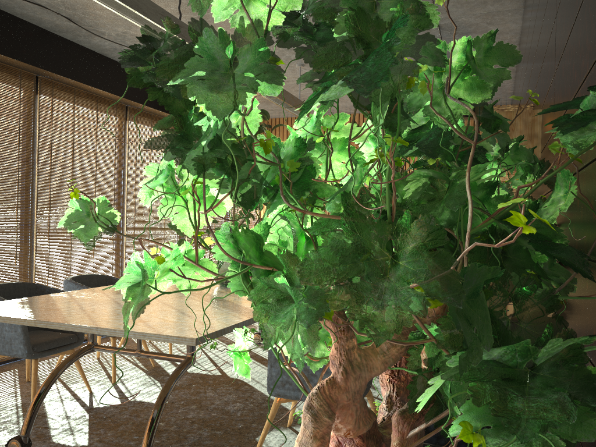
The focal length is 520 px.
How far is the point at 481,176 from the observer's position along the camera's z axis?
25.1 inches

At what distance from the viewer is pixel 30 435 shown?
141 inches

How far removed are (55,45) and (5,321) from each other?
3.65 m

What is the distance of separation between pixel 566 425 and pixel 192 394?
4408 millimetres

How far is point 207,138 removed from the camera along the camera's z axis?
0.58 m

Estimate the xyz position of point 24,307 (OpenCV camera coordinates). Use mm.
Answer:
(-1771, 544, 3338)

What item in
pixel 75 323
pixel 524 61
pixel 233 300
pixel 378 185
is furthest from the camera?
pixel 524 61

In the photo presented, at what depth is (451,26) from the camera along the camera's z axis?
509 centimetres

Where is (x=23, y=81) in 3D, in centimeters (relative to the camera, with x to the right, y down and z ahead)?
(-290, -150, 545)

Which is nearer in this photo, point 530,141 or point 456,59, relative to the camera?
point 456,59

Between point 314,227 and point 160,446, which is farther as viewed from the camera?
point 160,446

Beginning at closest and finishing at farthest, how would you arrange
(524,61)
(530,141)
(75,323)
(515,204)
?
1. (515,204)
2. (530,141)
3. (75,323)
4. (524,61)

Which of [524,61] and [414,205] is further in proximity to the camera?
[524,61]

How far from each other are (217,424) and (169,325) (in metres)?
1.35

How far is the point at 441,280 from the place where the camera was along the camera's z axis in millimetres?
354

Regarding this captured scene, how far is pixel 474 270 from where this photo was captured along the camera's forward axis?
0.40 meters

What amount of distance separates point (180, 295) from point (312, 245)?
351 centimetres

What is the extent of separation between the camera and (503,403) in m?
0.41

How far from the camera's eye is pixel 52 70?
5.50 meters

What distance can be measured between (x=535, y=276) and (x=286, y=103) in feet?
18.1

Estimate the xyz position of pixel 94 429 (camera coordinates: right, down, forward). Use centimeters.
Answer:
(-146, 148, 370)

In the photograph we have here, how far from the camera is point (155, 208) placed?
760cm

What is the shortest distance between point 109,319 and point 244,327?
6.05 ft
